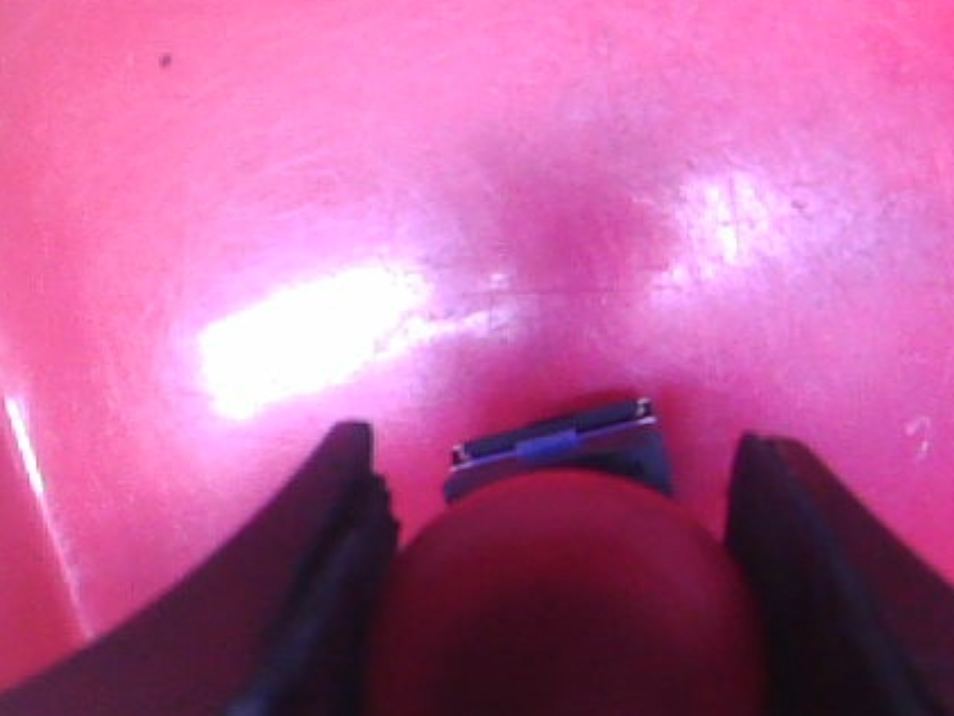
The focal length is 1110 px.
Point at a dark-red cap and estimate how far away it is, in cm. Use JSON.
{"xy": [567, 671], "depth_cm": 9.9}
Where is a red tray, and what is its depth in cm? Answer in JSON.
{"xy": [642, 39], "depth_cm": 17.5}
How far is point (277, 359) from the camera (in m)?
0.175
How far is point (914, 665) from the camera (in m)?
0.076
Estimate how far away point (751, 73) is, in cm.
17.5
